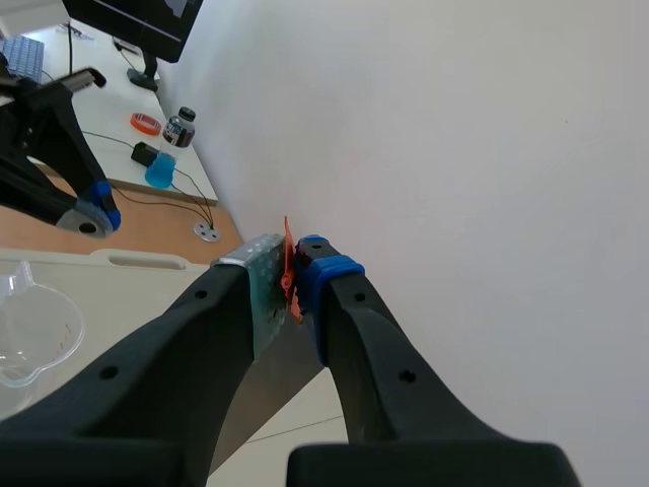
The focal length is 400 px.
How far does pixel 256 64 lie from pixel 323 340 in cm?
117.2

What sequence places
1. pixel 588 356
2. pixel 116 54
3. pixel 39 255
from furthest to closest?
pixel 116 54, pixel 588 356, pixel 39 255

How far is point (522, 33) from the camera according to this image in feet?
2.008

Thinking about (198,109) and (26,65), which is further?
(198,109)

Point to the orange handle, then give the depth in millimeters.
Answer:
(288, 262), 128 millimeters

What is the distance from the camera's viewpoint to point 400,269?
73.5 centimetres

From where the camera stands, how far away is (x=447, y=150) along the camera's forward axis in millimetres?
688

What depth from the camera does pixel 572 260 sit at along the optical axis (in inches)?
21.35

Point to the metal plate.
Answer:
(270,391)

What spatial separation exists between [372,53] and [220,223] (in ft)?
1.927

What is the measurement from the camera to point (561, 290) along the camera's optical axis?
0.548 meters

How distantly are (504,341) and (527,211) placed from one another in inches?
7.78

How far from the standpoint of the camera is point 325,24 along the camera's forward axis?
36.91 inches

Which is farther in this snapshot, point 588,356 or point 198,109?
point 198,109

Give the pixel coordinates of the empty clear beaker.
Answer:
[35,336]

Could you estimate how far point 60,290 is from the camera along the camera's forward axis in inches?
16.94

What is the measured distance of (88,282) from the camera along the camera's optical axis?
1.500ft

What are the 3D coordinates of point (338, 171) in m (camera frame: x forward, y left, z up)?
(0.866, -0.016, 0.150)

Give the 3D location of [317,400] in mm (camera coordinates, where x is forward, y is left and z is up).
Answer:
(517, 17, -208)

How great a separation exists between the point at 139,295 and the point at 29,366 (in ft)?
0.481
